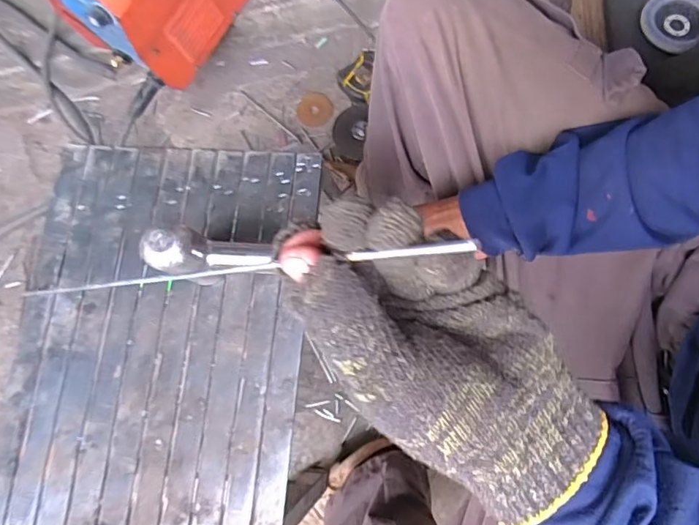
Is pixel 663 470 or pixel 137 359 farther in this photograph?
pixel 137 359

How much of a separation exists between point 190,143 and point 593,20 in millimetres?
686

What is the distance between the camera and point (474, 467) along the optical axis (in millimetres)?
208

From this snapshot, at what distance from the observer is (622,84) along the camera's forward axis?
0.377 meters

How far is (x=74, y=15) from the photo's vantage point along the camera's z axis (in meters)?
0.784

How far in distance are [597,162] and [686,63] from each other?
272 mm

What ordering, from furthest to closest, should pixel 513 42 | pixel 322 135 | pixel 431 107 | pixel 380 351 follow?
pixel 322 135 → pixel 431 107 → pixel 513 42 → pixel 380 351

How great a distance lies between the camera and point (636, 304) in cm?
37.5

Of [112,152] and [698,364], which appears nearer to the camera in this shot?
[698,364]

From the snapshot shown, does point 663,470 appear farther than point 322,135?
No

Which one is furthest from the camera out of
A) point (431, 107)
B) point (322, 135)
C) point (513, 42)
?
point (322, 135)

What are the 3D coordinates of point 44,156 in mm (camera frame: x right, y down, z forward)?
(-527, -192, 1007)

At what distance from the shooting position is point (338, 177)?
0.859 meters

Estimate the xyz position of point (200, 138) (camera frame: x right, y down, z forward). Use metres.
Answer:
(-0.255, -0.222, 0.967)

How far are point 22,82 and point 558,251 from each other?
94.0 cm

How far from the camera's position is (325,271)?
0.211m

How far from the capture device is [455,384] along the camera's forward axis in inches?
7.91

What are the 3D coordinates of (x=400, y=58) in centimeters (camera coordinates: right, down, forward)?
(4.4, -17.1, 42.9)

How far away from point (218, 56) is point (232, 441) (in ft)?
2.403

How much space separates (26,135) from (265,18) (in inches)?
18.92

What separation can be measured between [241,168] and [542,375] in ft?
1.219

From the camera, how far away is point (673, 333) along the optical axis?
0.381 m

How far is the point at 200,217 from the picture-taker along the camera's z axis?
51.0 centimetres
